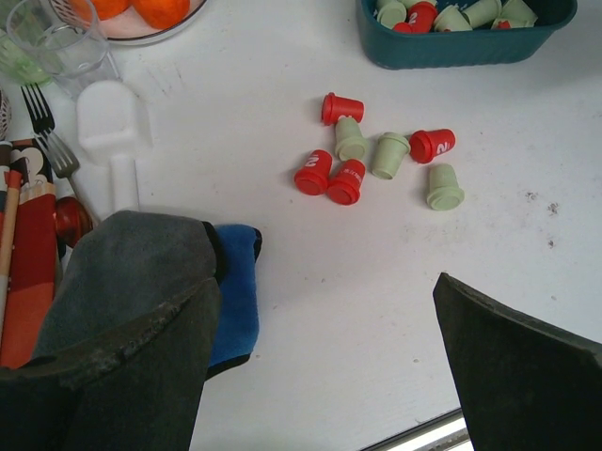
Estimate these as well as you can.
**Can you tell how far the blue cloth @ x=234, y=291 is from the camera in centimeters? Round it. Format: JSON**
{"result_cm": 34}

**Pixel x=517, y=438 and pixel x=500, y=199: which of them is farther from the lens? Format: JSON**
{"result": "pixel x=500, y=199"}

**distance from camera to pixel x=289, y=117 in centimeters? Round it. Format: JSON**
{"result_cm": 43}

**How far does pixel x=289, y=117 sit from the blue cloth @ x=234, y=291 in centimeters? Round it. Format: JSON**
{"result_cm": 22}

